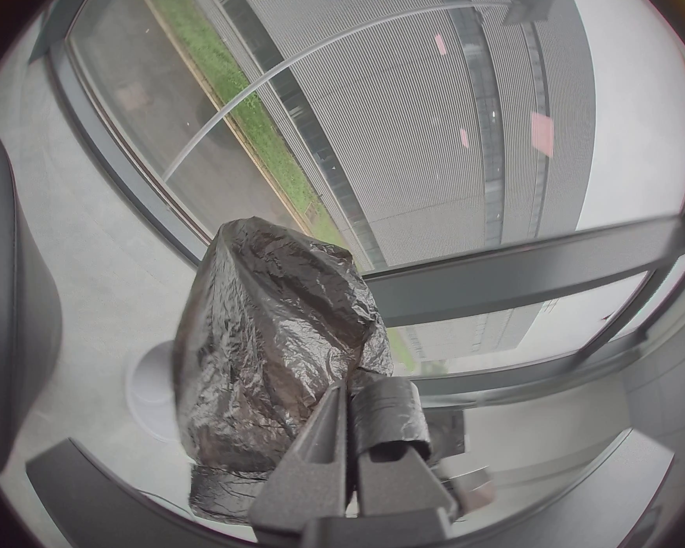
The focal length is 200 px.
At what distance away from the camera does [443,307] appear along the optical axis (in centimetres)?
49.2

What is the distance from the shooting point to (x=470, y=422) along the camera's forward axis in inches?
59.88

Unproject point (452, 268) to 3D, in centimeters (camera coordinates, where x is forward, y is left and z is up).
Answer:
(54.2, -31.8, 1.6)

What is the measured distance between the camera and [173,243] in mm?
531

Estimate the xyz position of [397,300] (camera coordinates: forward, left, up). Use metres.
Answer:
(0.558, -0.157, -0.075)

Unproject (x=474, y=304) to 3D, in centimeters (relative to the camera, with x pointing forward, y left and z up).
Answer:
(46.2, -34.0, -7.9)

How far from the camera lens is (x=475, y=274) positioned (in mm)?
502

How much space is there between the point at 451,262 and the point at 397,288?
18.3 cm

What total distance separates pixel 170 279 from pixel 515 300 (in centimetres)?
98.7

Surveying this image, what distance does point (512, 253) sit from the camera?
47.9 cm

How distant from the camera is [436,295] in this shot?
52.1cm

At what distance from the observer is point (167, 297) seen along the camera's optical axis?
0.494 meters

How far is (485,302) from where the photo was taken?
0.450 meters

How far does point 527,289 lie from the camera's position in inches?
16.26
